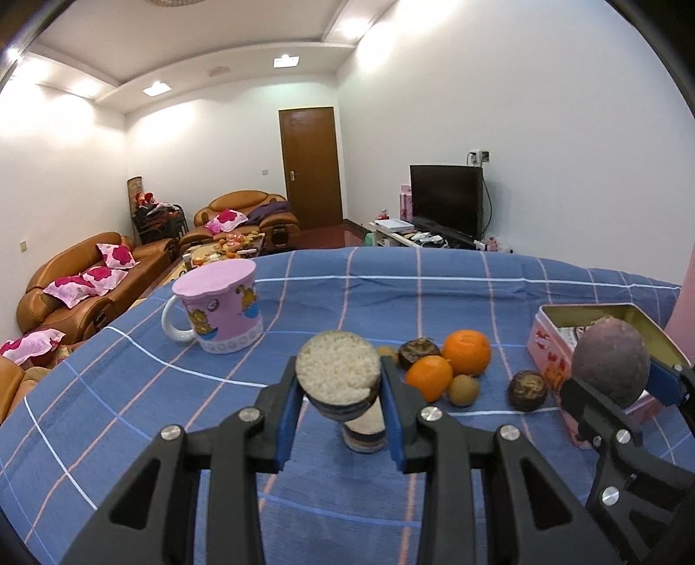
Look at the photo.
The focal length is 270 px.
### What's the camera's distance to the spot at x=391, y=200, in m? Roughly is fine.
2.71

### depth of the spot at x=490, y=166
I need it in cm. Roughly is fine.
130

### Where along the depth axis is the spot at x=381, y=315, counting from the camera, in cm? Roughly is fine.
31

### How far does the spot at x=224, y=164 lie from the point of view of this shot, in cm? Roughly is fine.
348

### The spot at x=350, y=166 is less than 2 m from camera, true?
Nope.

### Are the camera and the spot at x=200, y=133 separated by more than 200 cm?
Yep.

